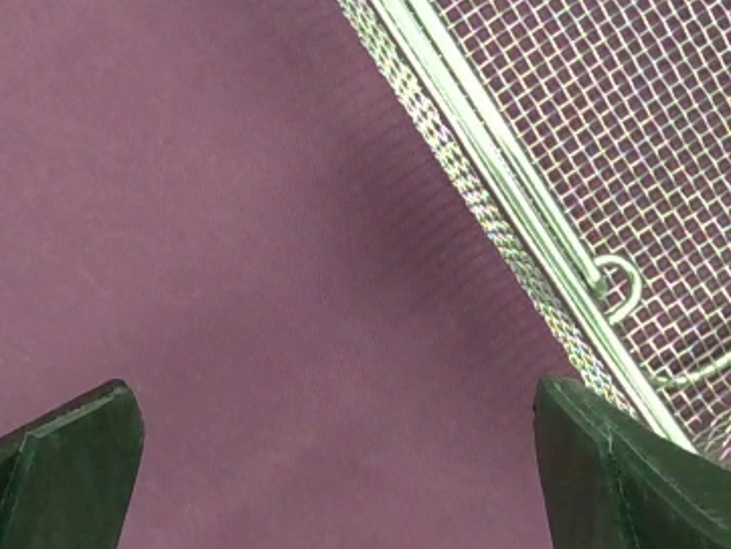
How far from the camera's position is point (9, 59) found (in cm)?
24.7

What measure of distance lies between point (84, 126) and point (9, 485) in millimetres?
175

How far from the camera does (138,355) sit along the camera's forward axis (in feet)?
0.823

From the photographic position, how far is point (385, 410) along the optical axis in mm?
256

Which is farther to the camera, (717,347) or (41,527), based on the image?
(717,347)

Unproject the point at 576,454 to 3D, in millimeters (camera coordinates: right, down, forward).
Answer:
(32, 28, 121)

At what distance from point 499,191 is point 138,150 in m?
0.119

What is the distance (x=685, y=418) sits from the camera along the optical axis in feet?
0.858

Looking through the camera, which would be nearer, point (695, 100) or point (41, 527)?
point (41, 527)

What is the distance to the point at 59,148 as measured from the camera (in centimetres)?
24.8

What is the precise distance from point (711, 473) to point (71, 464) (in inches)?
3.41

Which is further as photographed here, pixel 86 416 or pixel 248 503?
pixel 248 503

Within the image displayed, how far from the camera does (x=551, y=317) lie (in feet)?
0.763

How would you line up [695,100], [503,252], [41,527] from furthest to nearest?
[695,100] → [503,252] → [41,527]

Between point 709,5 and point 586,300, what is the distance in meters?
0.130

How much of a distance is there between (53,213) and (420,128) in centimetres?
11.7

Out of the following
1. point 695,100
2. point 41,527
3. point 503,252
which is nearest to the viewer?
point 41,527

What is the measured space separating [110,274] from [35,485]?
0.155 meters

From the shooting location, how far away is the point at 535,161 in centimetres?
25.8

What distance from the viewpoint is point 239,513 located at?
0.253m

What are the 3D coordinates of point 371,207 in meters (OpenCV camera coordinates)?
(0.002, -0.021, 0.255)

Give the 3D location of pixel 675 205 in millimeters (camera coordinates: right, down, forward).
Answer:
(103, -23, 264)

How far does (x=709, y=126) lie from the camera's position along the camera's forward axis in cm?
26.1
